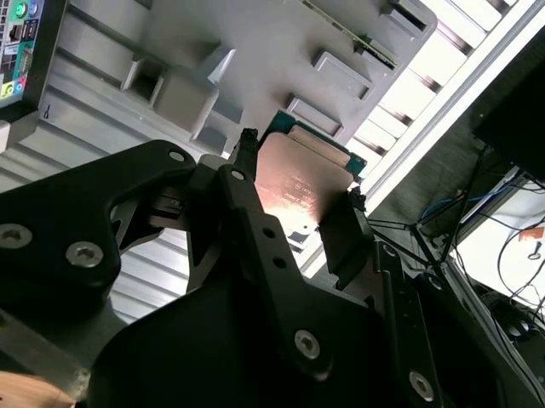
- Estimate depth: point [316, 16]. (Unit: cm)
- approximately 28.7 cm
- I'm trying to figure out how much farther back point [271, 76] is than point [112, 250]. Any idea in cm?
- approximately 24.6 cm
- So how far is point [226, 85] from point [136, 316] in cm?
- approximately 37.4 cm
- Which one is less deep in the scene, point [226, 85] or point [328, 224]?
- point [328, 224]
